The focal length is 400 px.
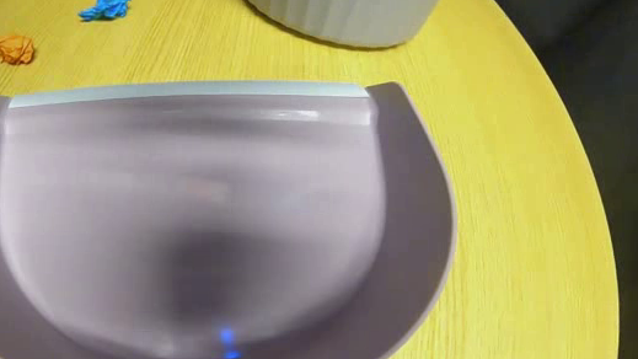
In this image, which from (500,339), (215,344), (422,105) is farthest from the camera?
(422,105)

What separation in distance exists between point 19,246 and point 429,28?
16.15 inches

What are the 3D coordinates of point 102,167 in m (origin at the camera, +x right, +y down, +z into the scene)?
(-0.098, -0.008, 0.160)

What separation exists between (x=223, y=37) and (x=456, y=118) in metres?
0.203

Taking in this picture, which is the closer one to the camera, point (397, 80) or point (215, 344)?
point (215, 344)

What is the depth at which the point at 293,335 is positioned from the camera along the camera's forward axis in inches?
6.00

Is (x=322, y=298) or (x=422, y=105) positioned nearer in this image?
(x=322, y=298)

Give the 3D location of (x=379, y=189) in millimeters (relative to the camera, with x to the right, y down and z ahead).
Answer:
(29, 5, 187)

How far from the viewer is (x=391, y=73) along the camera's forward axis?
31.9cm

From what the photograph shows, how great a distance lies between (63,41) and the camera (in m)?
0.264

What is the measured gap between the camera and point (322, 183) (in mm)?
184

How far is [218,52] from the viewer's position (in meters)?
0.288

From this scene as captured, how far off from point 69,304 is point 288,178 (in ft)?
0.385

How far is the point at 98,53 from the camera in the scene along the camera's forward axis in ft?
0.864

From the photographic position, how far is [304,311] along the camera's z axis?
0.522ft

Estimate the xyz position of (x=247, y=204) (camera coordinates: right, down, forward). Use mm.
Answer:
(-32, 13, 174)

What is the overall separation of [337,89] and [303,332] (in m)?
0.126

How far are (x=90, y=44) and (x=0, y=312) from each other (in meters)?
0.259

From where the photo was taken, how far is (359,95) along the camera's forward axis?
0.624 feet

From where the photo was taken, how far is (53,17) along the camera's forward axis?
0.280 meters

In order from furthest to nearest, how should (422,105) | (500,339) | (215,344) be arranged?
(422,105), (500,339), (215,344)

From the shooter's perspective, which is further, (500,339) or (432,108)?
(432,108)

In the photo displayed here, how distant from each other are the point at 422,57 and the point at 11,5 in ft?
1.369
